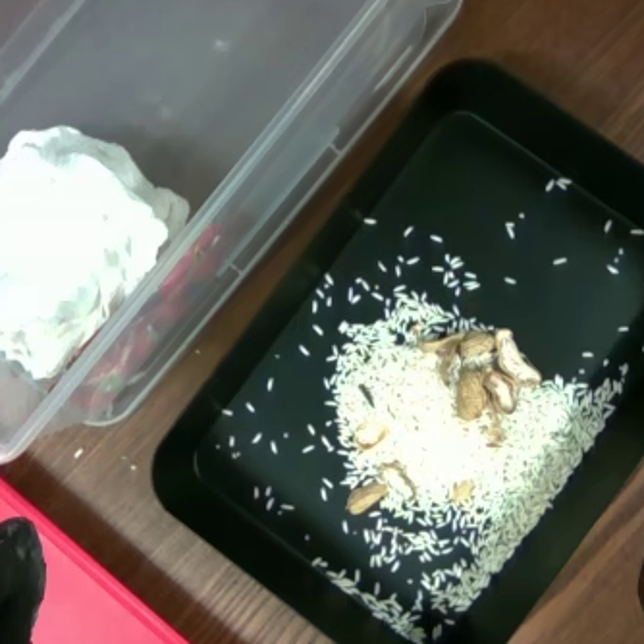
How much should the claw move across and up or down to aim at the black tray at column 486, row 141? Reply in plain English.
Before approaching the black tray, the arm must first move 0.077 m to the right and 0.020 m up.
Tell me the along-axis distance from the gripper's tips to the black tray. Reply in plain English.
Ignoring sideways offset, the black tray is ahead of the fingertips along the gripper's axis by 0.276 m.
